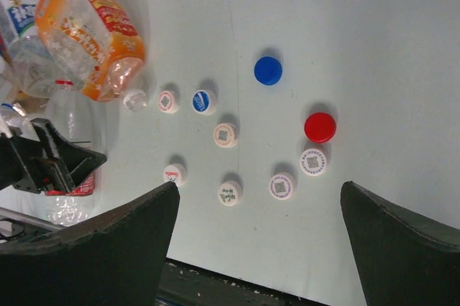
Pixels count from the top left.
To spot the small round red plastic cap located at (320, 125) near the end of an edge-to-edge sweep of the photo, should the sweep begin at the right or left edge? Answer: left
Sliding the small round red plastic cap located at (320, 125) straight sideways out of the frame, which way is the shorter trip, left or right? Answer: right
